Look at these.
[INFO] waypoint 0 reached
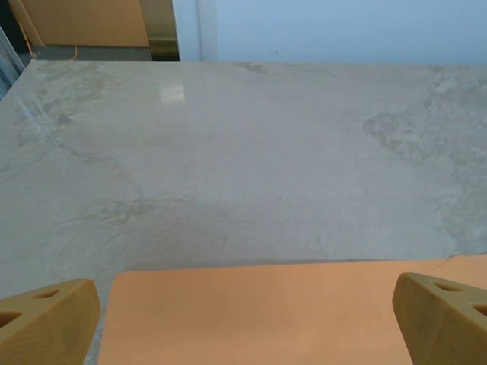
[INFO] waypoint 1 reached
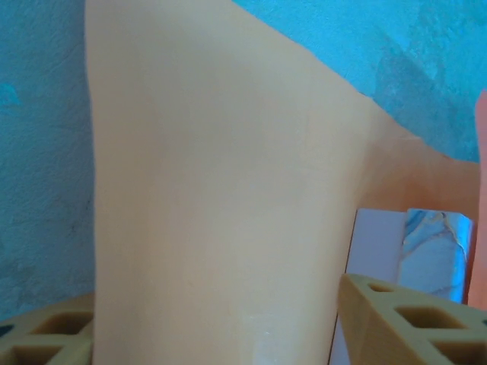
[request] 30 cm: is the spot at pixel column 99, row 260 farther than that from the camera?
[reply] no
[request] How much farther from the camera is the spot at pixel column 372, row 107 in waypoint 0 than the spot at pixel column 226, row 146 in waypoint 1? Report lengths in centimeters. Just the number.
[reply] 22.4
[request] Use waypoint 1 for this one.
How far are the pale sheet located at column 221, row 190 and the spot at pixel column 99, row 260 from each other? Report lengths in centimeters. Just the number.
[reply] 6.5
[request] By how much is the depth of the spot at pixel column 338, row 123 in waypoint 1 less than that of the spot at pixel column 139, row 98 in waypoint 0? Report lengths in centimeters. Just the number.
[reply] 17.1
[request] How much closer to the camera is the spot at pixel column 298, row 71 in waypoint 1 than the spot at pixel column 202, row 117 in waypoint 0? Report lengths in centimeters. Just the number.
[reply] 17.4
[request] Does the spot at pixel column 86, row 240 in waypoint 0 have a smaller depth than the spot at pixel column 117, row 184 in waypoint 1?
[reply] no
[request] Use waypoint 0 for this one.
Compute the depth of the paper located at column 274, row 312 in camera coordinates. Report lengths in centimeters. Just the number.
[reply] 22.3
